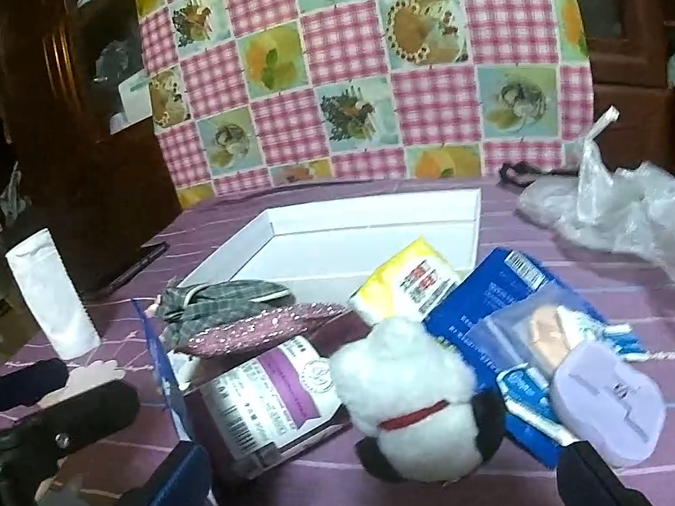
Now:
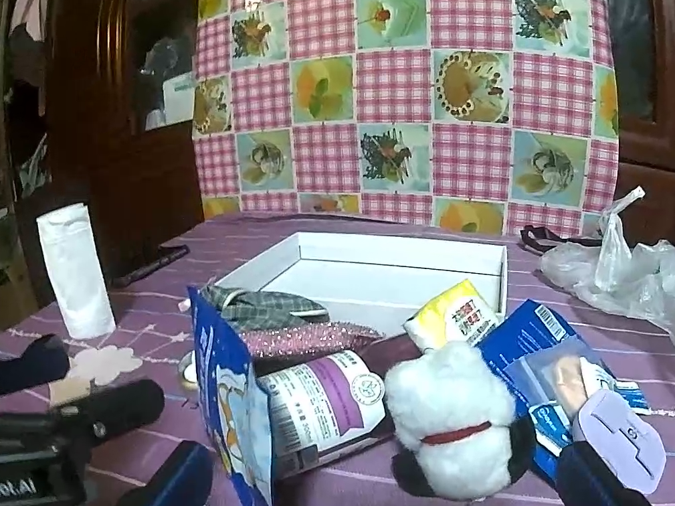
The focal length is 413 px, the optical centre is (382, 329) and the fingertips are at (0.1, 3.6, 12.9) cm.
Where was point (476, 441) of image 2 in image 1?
[435, 422]
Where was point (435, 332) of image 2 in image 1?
[381, 306]
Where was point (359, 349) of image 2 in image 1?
[312, 332]
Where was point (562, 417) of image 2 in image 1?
[538, 380]
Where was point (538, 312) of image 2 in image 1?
[508, 260]
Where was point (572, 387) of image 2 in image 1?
[551, 342]
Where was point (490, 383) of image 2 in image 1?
[439, 358]
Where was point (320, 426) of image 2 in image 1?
[274, 422]
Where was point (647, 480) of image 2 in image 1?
[640, 444]
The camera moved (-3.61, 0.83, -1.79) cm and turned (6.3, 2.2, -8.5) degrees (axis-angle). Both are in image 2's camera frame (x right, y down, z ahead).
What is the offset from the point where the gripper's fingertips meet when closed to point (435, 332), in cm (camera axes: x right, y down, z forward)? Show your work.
In image 1: (381, 306)
Lens distortion: small
Without the rotation = (381, 306) rotated by (-6.3, -2.2, 8.5) degrees = (365, 350)
Parallax in x = 365 - 435 = -70 px
Pixels from centre = 365 - 382 = -17 px
Depth = (focal length * move right - pixels from centre * move ahead) / parallax = (413 * (-3.61) - (-17) * (-1.79)) / (-70) = (-1490.93 - 30.43) / (-70) = -1521.36 / (-70) = 21.7 cm
Right of the camera = (x - centre x) * depth / focal length = (435 - 382) * 21.7 / 413 = 2.8 cm
Down from the camera = (y - centre y) * depth / focal length = (332 - 329) * 21.7 / 413 = 0.2 cm
Offset = (right, down, depth) - fingertips = (2.8, 0.2, 21.7) - (0.1, 3.6, 12.9) = (2.7, -3.4, 8.8) cm
If I closed now, would that point be between the fingertips? no
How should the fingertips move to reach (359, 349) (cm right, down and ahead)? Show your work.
In image 1: (312, 332)
Lens distortion: small
Without the rotation = (312, 332) rotated by (-6.3, -2.2, 8.5) degrees = (292, 366)
Parallax in x = 292 - 359 = -67 px
Pixels from centre = 292 - 382 = -90 px
Depth = (focal length * move right - pixels from centre * move ahead) / parallax = (413 * (-3.61) - (-90) * (-1.79)) / (-67) = (-1490.93 - 161.1) / (-67) = -1652.03 / (-67) = 24.7 cm
Right of the camera = (x - centre x) * depth / focal length = (359 - 382) * 24.7 / 413 = -1.4 cm
Down from the camera = (y - centre y) * depth / focal length = (349 - 329) * 24.7 / 413 = 1.2 cm
Offset = (right, down, depth) - fingertips = (-1.4, 1.2, 24.7) - (0.1, 3.6, 12.9) = (-1.5, -2.4, 11.8) cm
If I closed now, would that point be between the fingertips? no
